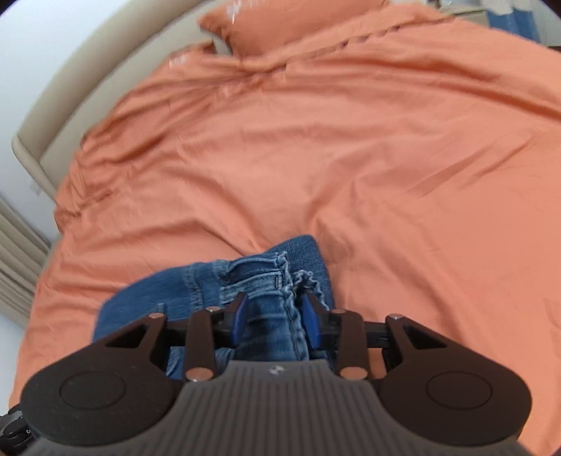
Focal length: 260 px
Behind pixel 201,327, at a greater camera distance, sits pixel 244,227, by 21 cm.
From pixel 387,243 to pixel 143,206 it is 46 cm.
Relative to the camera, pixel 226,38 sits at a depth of 75 cm.
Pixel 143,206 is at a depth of 48 cm.
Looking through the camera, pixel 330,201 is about 26 cm away.
